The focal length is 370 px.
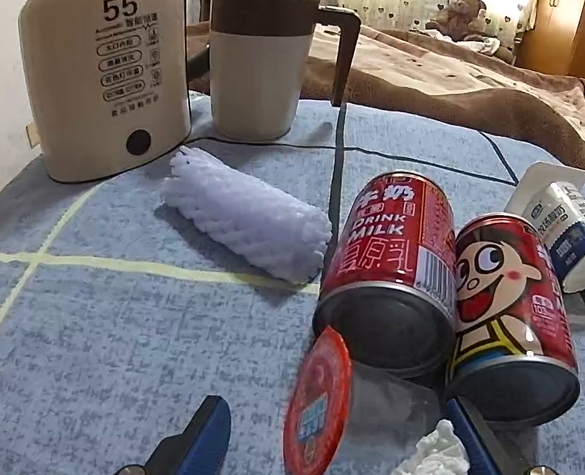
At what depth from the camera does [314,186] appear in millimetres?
240

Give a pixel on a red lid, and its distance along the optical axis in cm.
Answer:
[318,411], 9.2 cm

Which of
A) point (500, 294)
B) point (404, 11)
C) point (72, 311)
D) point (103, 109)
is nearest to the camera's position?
point (500, 294)

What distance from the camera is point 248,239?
0.173m

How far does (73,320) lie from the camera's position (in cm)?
14.8

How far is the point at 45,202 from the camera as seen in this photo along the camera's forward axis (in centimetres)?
22.5

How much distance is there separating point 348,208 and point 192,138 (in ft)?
0.533

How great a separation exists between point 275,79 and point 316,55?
659 mm

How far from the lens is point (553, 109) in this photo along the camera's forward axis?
20.05 inches

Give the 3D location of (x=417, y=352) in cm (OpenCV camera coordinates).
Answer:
(4.4, 4.0, 12.0)

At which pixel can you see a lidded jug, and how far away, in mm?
[260, 61], 258 mm

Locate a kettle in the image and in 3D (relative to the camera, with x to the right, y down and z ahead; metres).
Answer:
(102,67), at (-0.133, -0.123, 0.212)

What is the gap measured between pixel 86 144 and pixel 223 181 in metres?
0.136

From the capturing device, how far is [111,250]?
186mm

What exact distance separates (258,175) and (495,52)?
2.482m

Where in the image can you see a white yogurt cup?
(568, 228)

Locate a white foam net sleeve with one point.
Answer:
(245,219)

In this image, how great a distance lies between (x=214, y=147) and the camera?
287 millimetres

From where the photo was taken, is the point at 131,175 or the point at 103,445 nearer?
the point at 103,445

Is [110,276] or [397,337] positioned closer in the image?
[397,337]

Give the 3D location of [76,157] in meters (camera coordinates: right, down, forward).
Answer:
(-0.167, -0.068, 0.245)

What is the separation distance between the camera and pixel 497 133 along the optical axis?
489mm
